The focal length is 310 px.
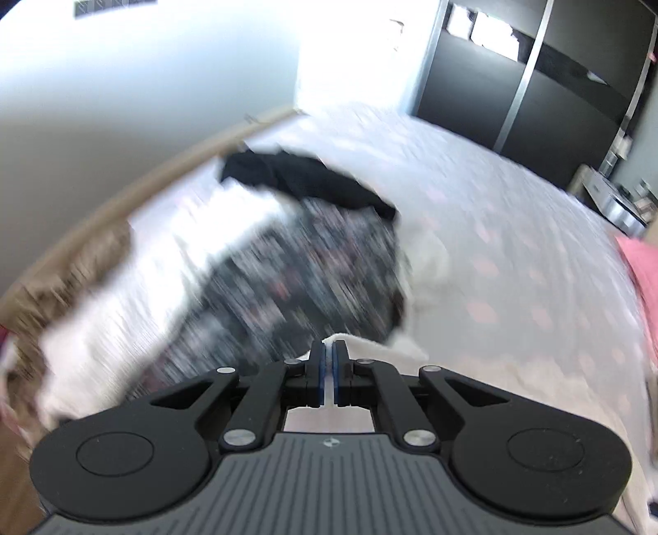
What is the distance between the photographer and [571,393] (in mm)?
449

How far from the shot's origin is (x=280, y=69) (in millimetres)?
1849

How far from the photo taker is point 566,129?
1.616 metres

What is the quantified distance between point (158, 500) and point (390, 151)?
1.068m

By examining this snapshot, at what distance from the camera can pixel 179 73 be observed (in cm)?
114.0

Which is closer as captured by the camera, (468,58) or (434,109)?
(468,58)

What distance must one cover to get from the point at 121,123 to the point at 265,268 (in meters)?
1.252

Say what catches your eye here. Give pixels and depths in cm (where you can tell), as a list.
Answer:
- dark patterned garment (296, 280): 36.6 cm
- bed (493, 231): 76.4 cm
- black garment (303, 180): 56.1 cm
- white garment (362, 350)

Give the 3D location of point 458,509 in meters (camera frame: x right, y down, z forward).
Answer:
(0.022, 0.040, 0.039)

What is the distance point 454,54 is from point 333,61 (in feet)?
3.035

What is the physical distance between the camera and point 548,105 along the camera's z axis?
1579 mm

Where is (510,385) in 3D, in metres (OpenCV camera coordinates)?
(0.308, 0.187, 0.446)

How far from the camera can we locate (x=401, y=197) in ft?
2.539

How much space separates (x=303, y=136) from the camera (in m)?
0.941

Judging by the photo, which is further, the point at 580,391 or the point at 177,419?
the point at 580,391

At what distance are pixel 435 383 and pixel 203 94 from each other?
71.32 inches

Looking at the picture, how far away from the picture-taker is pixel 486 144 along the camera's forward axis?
200.5cm

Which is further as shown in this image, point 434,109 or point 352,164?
point 434,109
